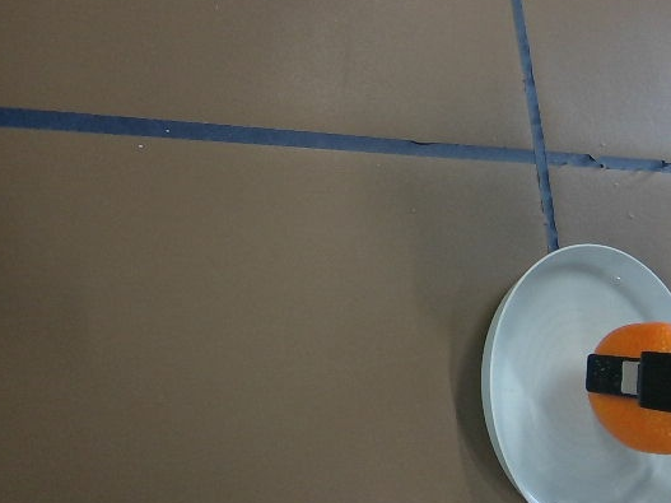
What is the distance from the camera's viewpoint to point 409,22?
393 millimetres

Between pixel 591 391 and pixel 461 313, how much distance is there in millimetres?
87

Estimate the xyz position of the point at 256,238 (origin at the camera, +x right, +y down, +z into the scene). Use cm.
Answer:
(-4.3, -0.7, 32.3)

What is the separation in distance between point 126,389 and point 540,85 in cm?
34.5

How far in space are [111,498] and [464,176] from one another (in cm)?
27.4

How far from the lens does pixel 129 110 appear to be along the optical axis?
1.010ft

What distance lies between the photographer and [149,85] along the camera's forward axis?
12.37 inches

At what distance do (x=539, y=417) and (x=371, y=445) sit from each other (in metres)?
0.119

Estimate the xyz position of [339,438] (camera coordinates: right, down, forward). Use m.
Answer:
(0.002, 0.102, 0.322)

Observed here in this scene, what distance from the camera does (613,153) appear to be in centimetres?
45.0

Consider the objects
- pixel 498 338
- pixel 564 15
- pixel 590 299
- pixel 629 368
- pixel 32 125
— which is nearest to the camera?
pixel 32 125

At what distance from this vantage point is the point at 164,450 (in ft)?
0.937

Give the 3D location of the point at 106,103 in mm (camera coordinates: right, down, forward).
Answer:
(-118, -76, 304)

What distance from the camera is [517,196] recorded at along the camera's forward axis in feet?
1.326

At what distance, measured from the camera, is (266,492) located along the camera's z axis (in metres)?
0.301

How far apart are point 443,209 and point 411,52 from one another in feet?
0.349

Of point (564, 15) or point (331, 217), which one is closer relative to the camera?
point (331, 217)

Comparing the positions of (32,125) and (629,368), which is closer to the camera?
(32,125)

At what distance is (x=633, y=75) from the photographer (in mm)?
477

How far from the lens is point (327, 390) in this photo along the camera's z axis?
0.324 meters

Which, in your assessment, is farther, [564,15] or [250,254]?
[564,15]

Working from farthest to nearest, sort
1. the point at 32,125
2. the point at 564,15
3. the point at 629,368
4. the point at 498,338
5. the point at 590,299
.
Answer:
the point at 564,15
the point at 590,299
the point at 498,338
the point at 629,368
the point at 32,125

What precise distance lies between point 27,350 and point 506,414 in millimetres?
269
